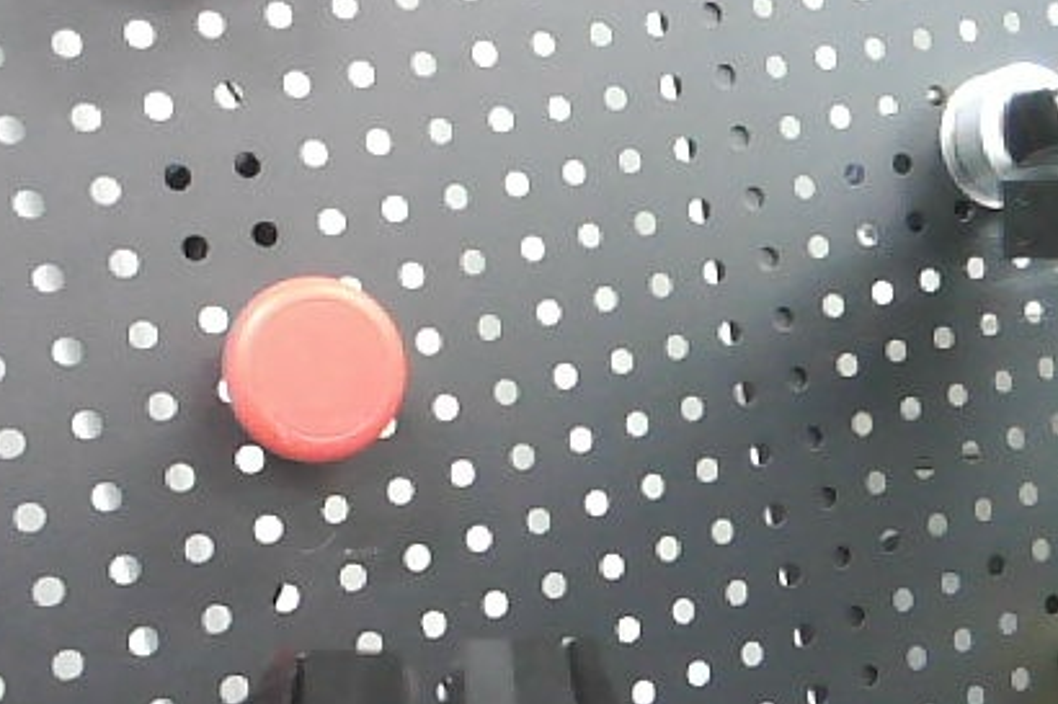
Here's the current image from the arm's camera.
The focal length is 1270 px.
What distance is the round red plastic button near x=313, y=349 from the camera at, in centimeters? 26.2cm.
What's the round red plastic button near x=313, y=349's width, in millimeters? 38mm.
